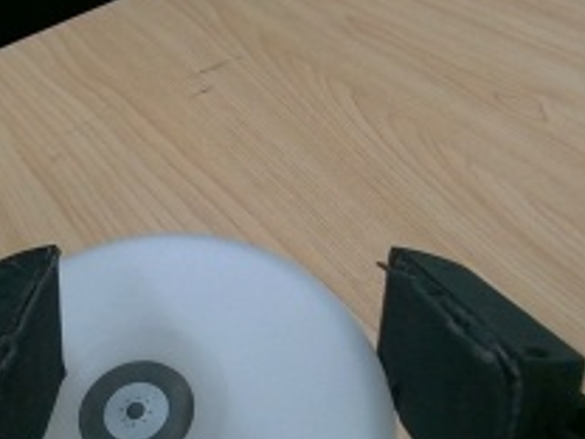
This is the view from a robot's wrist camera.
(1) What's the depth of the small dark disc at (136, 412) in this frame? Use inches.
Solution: 3.2 inches
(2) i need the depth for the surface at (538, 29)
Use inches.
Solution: 15.8 inches
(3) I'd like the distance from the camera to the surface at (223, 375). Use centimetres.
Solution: 8.4 centimetres
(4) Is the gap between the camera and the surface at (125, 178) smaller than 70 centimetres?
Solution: yes
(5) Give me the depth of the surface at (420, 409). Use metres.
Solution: 0.089 metres
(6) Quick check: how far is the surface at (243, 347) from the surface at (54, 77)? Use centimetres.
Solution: 38.0 centimetres
